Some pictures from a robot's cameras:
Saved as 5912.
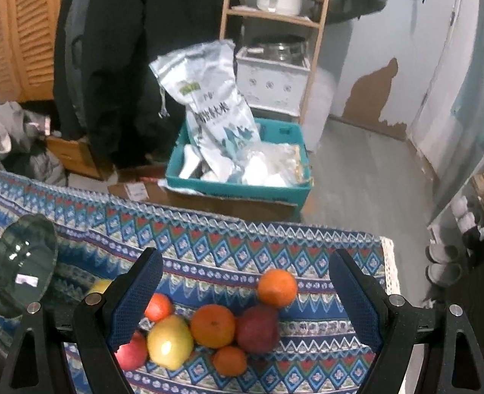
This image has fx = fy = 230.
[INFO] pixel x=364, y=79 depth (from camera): 125.3 centimetres
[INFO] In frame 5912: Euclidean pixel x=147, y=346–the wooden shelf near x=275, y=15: 81.2 centimetres
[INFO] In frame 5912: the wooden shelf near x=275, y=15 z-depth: 52.5 centimetres
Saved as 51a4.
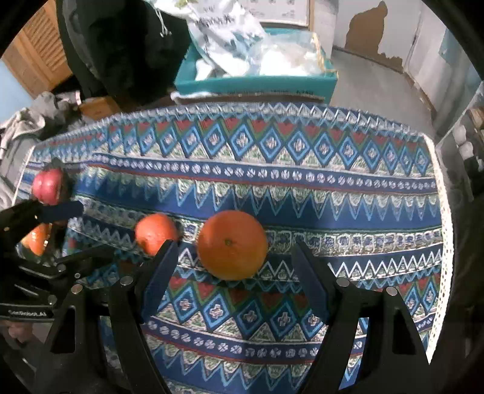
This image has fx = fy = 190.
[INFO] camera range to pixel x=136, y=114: 27.3 centimetres
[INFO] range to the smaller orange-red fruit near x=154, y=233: 17.8 centimetres
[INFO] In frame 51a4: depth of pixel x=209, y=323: 17.0 centimetres
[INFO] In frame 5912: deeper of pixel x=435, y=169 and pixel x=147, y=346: pixel x=435, y=169
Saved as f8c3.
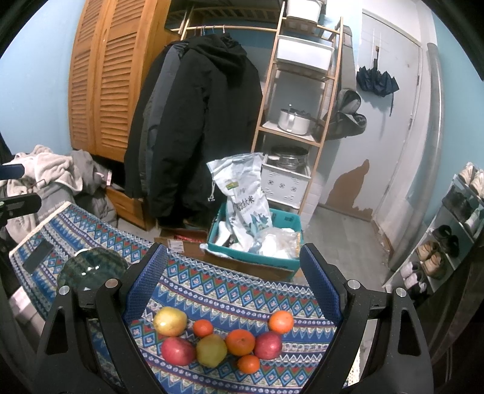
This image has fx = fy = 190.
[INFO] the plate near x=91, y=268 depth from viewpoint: 40.5 centimetres
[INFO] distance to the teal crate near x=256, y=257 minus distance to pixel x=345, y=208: -99.3 centimetres
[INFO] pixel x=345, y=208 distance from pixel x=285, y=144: 109.3 centimetres
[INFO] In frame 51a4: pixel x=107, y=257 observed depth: 11.6 centimetres
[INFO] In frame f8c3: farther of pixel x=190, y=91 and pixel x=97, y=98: pixel x=97, y=98
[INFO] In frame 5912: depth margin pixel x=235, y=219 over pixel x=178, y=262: 6.2 centimetres
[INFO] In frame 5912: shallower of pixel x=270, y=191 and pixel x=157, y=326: pixel x=157, y=326
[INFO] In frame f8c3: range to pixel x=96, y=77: 64.5 centimetres
